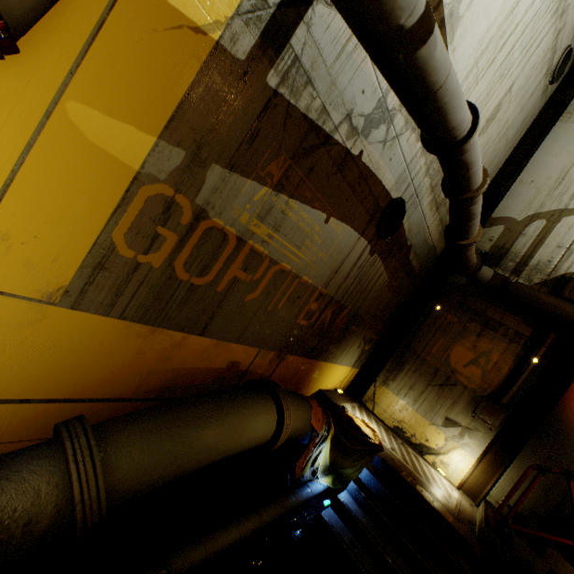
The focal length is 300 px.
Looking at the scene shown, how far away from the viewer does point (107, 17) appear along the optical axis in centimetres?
196

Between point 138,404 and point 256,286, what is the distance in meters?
2.17

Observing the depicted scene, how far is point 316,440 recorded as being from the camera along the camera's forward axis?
5248mm

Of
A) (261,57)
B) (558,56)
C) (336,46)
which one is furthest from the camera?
(558,56)

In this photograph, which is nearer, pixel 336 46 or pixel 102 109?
pixel 102 109

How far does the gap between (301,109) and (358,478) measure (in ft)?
20.7

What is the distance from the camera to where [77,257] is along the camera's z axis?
8.32 feet

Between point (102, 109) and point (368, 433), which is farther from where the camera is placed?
point (368, 433)

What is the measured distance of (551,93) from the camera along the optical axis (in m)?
8.37

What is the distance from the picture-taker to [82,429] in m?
2.41

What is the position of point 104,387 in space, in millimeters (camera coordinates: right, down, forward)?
(-2072, 1134, 3352)

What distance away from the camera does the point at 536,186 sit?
8.16 meters

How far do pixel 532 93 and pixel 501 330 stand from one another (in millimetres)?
6026

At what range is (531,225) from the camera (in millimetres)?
7961

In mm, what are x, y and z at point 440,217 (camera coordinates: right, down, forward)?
(3811, -1736, 7422)

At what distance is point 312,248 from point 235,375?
243 cm

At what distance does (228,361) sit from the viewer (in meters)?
4.62

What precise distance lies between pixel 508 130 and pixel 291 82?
7.48 m

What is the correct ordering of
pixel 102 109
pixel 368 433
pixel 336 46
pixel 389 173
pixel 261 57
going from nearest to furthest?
pixel 102 109 < pixel 261 57 < pixel 336 46 < pixel 389 173 < pixel 368 433

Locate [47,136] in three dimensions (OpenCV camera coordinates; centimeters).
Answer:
(-167, -105, 205)

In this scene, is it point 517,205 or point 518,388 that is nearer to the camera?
point 518,388

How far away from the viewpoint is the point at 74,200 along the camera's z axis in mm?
2330

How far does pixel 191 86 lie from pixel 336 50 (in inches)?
69.7
